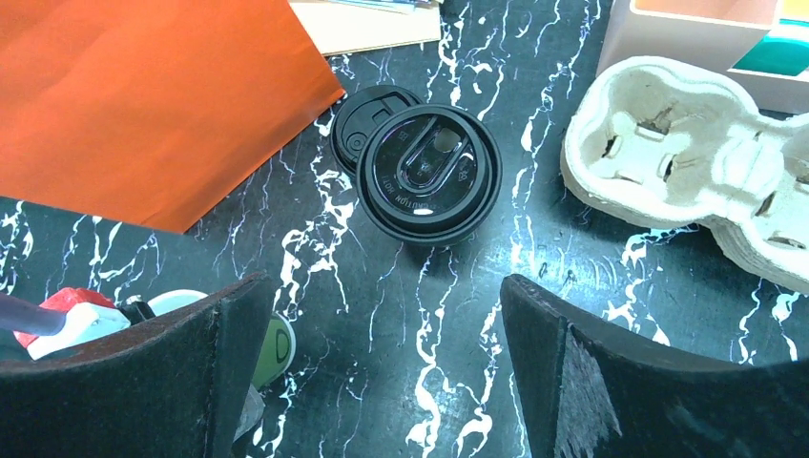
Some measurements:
When the orange bag at <161, 90> is dragged toward the photo's centre, which side of it leads, left or right?

Right.

If the robot grabbed at the view's centre and missed the orange bag at <161, 90>, which way should the next attempt move, left or right?

Left.

